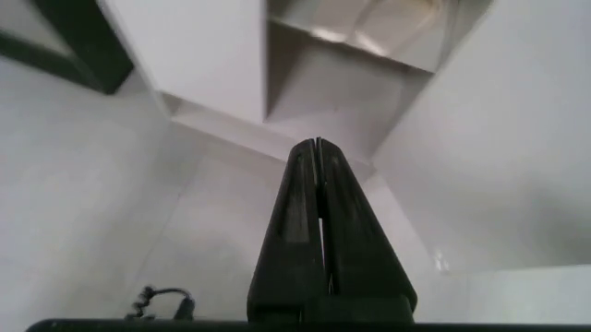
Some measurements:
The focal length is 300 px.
range to the spot at pixel x=524, y=310: 68.2 cm.
the spot at pixel x=126, y=154 vs the spot at pixel x=70, y=41 closest: The spot at pixel x=70, y=41.
nearer of the spot at pixel x=143, y=144 and the spot at pixel x=127, y=268: The spot at pixel x=127, y=268.
Euclidean the spot at pixel x=126, y=154–the spot at pixel x=143, y=144: 5.2 cm.
the spot at pixel x=162, y=202 depth: 79.1 cm.
the spot at pixel x=258, y=210 depth (from camera): 78.3 cm.
